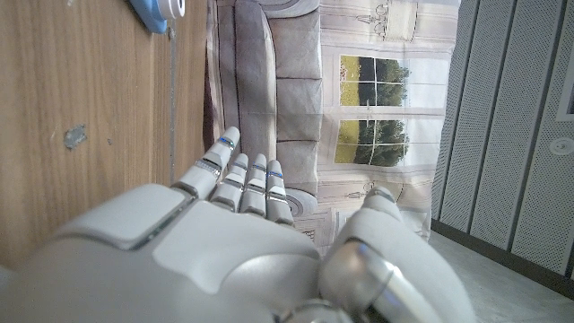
further back: the spot at pixel x=482, y=279 or the sofa @ x=270, y=82 = spot at pixel x=482, y=279
the wooden table @ x=82, y=108 depth (mm) = 170
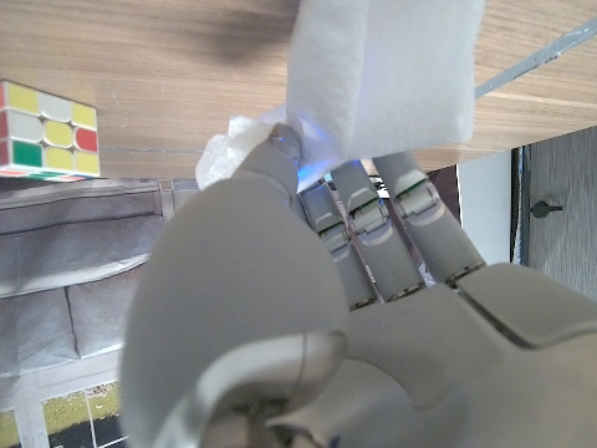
further back: the colourful cube @ x=35, y=128 or the spot at pixel x=479, y=74 = colourful cube @ x=35, y=128
the wooden table @ x=117, y=44 depth (mm) = 174
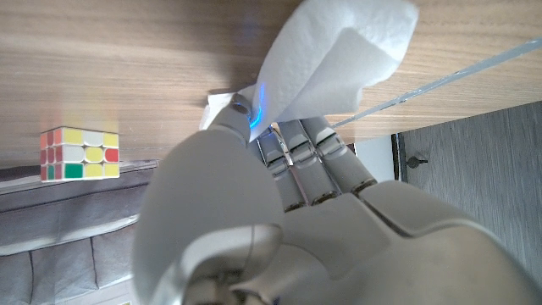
further back: the spot at pixel x=107, y=126 or the spot at pixel x=408, y=146 = spot at pixel x=408, y=146
the spot at pixel x=483, y=139 depth (mm) = 1239
